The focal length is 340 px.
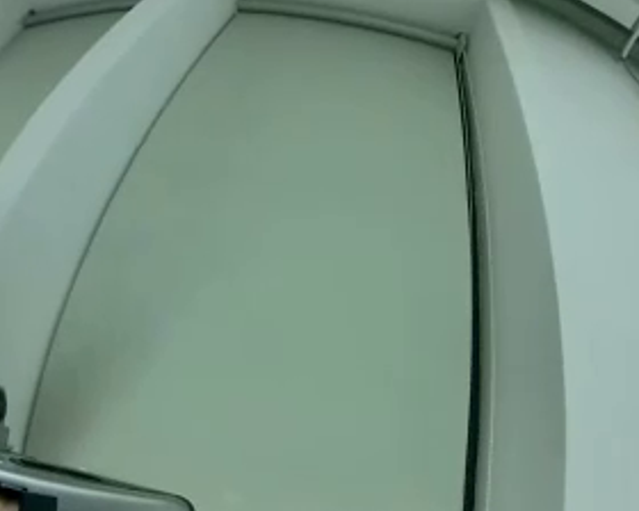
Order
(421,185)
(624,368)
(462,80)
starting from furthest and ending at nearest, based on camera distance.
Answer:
(462,80), (421,185), (624,368)

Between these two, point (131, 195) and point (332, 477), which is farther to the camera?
point (131, 195)

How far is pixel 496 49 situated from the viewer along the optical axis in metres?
0.795

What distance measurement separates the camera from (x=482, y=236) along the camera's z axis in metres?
0.654

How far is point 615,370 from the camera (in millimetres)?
334

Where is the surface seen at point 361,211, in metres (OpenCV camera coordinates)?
(0.078, -0.085, 0.664)

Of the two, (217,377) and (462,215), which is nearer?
(217,377)

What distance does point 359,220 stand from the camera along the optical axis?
651 mm

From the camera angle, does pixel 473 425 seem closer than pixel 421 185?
Yes

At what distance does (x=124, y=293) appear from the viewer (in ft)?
1.753

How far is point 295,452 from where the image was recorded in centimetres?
42.0

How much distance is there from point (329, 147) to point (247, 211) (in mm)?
238

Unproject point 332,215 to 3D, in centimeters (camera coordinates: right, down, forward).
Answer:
(2.2, -7.3, 65.0)

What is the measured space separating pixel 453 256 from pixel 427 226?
0.076m

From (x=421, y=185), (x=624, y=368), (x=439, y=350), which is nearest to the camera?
(x=624, y=368)

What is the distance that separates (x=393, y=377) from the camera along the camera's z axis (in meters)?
0.492

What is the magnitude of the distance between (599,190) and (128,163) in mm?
877

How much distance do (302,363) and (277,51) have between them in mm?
874

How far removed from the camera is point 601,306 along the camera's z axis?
15.16 inches

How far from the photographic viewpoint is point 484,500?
389 mm

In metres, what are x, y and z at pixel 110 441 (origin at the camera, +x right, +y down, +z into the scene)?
(-0.305, 0.242, 0.407)

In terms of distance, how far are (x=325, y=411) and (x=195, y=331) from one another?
0.756 feet

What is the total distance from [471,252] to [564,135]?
0.299 metres
